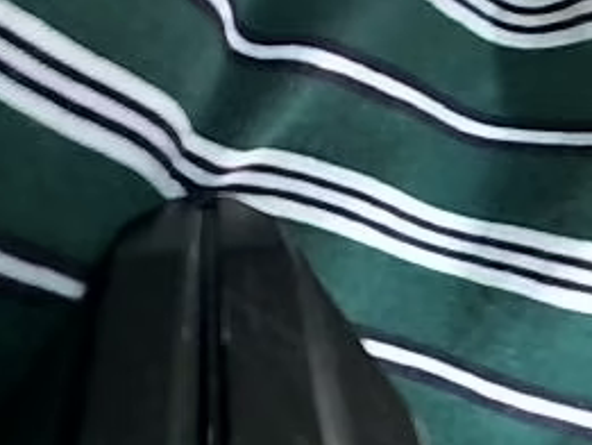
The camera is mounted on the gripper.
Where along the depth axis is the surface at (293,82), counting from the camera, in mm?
103 mm from the camera.

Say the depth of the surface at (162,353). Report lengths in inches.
Roughly 2.6 in.

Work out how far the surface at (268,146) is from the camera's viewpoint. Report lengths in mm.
The camera is 103 mm from the surface at (268,146).

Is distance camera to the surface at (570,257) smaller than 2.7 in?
No.

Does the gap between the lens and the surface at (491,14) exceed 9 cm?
Yes.

